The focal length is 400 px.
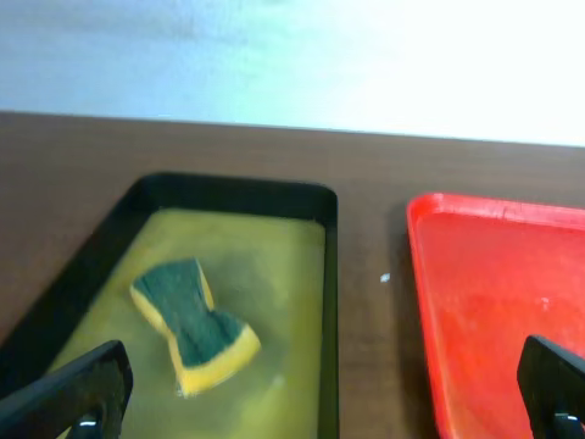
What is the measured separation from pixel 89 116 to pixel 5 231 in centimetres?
28.1

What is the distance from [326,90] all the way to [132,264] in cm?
36.5

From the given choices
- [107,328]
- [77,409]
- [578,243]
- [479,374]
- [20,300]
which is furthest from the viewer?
[578,243]

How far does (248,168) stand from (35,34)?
0.34 meters

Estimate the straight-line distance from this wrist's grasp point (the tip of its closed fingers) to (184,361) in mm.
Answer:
167

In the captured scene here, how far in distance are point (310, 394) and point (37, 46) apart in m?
0.58

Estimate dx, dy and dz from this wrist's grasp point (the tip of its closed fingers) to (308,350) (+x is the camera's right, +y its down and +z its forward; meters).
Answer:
(0.004, 0.057, 0.179)

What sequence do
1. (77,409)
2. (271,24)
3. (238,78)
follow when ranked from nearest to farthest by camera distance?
1. (77,409)
2. (271,24)
3. (238,78)

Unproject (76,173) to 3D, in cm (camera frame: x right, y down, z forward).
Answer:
(-24.4, -5.2, 46.9)

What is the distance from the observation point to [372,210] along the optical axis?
1.399ft

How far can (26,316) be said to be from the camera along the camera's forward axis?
247 mm

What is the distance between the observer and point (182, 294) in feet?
0.91

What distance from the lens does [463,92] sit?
1.829 feet

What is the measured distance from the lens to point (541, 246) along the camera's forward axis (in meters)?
0.38

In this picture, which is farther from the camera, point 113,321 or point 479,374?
point 113,321

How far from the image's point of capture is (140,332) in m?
0.29

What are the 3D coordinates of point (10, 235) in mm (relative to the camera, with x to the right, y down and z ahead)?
(-251, 15, 374)

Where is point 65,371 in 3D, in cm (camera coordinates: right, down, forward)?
(-4.4, 2.9, 8.0)

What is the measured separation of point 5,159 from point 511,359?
0.56 m

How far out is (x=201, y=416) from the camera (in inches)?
9.33

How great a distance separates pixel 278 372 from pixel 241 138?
37.6 cm

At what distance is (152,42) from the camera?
0.54 m

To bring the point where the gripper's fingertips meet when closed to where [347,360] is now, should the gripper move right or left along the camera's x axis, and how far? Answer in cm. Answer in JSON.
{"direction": "right", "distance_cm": 3.1}

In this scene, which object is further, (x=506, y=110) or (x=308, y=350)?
(x=506, y=110)

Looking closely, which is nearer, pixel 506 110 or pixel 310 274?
pixel 310 274

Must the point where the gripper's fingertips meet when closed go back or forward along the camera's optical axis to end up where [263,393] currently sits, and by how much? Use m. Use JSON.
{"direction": "forward", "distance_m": 0.154}

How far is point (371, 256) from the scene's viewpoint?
0.36 metres
